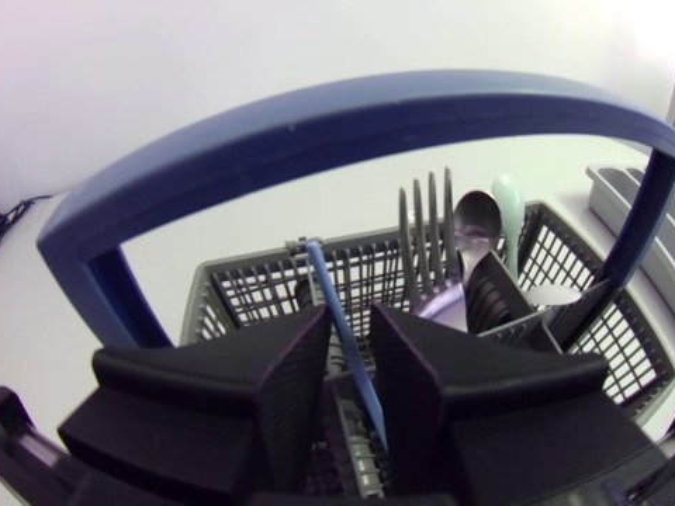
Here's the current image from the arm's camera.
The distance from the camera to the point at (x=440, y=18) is 433 millimeters.
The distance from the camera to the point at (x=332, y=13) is 410 millimeters.
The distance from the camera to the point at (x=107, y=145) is 471 millimeters.
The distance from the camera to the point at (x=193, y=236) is 359 millimeters.
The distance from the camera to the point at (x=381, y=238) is 172 millimeters.
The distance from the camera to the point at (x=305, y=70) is 473 millimeters.
